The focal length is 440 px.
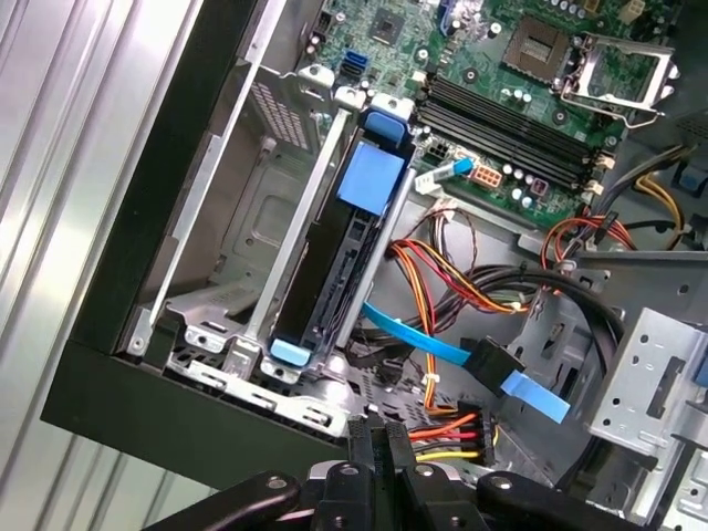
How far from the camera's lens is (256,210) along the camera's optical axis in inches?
13.50

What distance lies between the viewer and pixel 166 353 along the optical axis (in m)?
0.18

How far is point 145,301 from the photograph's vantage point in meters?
0.18

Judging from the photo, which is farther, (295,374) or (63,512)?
(63,512)

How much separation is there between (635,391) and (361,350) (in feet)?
0.51

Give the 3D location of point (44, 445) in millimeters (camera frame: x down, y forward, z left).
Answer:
(141, 351, 251)

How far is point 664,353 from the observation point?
19.3 centimetres

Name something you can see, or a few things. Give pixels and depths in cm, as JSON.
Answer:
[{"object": "disk", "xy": [345, 260], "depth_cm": 19.6}]

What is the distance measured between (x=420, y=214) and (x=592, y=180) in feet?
0.42

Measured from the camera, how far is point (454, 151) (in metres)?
0.33

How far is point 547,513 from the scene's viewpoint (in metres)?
0.09

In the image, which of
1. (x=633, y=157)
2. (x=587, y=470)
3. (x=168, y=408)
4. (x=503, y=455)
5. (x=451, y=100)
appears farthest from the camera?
(x=633, y=157)

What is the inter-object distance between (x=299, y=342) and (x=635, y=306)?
0.19m

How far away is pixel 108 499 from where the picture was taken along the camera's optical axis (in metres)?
0.35

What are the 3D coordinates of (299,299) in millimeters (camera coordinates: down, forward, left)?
(12, 195, 24)

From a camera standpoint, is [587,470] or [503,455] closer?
[587,470]

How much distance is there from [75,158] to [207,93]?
23.4cm

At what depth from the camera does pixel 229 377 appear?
181 mm
